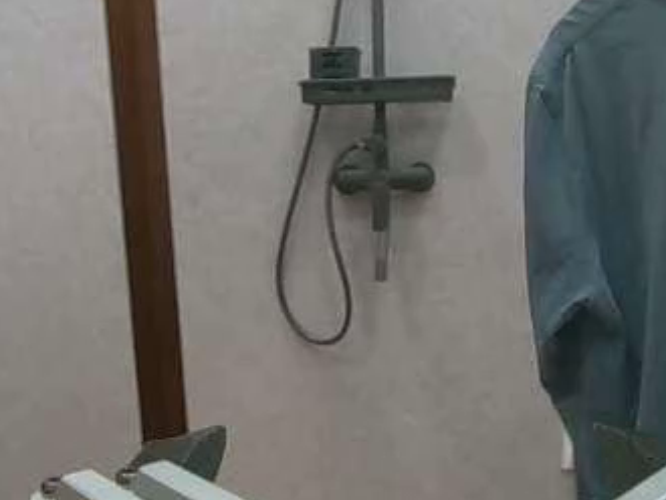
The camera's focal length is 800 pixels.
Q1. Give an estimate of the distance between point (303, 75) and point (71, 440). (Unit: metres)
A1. 0.923 m

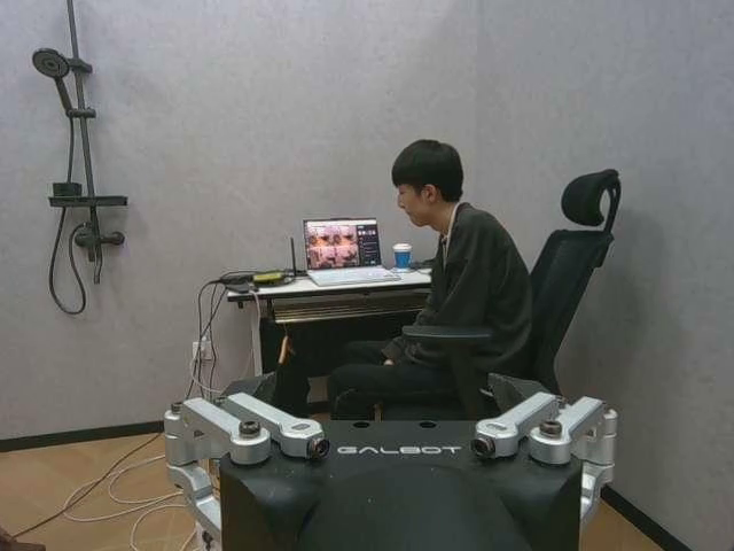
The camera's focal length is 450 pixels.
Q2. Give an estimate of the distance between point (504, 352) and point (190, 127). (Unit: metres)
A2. 1.643 m

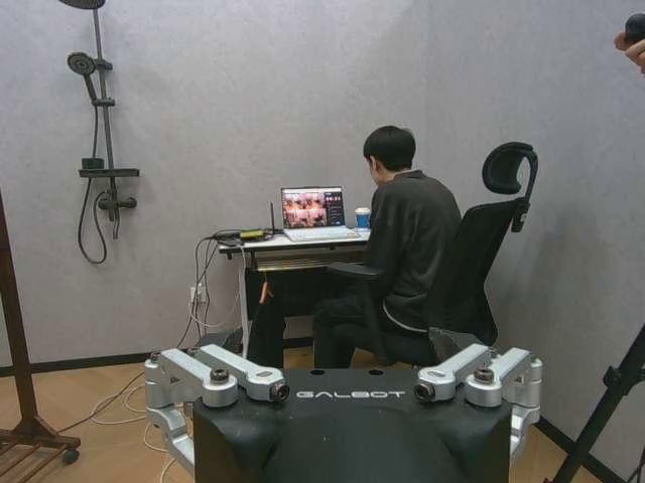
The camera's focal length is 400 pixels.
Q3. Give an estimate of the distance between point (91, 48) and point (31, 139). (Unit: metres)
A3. 0.566 m

